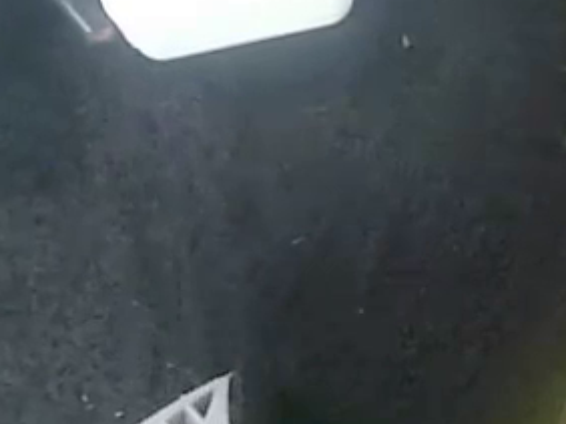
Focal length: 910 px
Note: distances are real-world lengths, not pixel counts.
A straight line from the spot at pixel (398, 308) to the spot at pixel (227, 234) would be 27 mm long.
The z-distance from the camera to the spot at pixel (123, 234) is 132 mm.
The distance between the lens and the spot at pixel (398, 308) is 130 mm.
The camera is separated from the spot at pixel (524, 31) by 129 mm.
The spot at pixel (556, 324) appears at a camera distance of 129 mm.
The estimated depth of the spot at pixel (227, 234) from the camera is 131 mm.
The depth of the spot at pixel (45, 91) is 132 mm.
